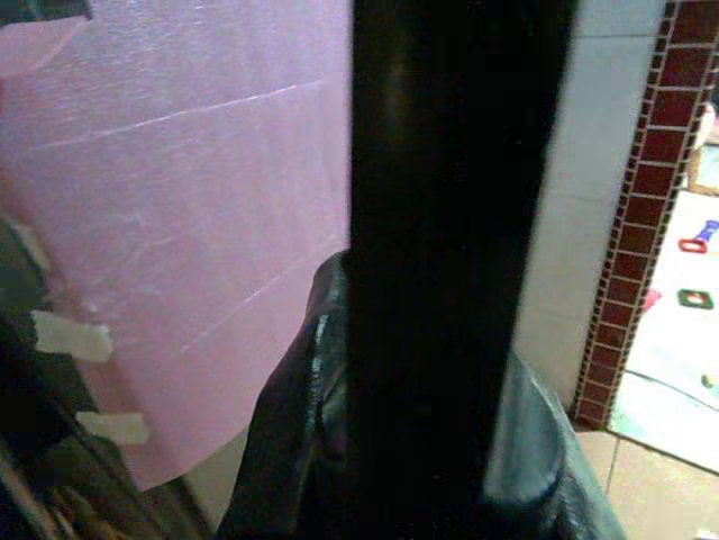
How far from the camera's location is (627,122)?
615 millimetres

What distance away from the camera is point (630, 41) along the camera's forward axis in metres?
0.57

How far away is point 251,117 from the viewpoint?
1.254ft

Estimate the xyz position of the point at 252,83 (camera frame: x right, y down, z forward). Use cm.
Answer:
(-9.4, -15.4, 37.7)

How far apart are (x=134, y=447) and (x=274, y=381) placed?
0.37m

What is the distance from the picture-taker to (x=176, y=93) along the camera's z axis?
0.32 m

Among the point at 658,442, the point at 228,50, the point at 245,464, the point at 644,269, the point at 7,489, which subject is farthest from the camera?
the point at 658,442

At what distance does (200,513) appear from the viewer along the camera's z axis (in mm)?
443

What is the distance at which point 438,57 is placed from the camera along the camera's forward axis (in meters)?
0.05

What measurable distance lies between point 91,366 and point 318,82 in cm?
31.6

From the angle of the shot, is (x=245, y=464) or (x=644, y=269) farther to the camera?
(x=644, y=269)

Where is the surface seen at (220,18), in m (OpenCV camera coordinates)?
(-0.110, -0.189, 0.342)

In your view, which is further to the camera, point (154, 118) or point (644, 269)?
point (644, 269)

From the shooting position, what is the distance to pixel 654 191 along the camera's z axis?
635mm

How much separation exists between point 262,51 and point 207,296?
8.23 inches

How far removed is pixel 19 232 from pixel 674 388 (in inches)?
43.90

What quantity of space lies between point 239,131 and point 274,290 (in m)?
0.15

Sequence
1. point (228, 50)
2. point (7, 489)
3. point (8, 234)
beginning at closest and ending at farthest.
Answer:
1. point (8, 234)
2. point (228, 50)
3. point (7, 489)

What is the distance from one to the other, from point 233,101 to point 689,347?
110.8cm

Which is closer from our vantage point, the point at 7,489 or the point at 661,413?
the point at 7,489

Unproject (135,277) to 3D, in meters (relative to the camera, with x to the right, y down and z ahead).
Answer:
(-0.164, 0.006, 0.324)

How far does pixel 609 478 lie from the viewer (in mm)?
816

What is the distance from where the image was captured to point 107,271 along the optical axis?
0.31 metres
